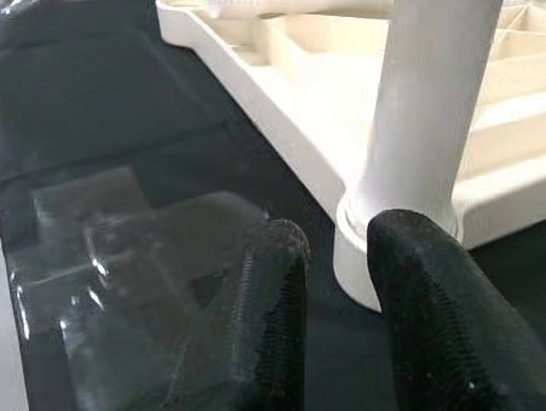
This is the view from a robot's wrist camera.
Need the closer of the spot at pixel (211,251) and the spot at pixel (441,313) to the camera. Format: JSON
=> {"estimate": "spot at pixel (441,313)"}
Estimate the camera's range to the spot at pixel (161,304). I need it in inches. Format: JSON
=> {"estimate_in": 8.5}
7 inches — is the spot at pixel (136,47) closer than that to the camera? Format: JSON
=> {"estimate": false}
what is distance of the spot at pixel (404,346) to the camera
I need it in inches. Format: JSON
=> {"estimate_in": 3.1}
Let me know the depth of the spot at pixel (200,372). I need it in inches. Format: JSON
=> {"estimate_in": 2.5}
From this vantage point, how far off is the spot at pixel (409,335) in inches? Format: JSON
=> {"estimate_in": 3.0}
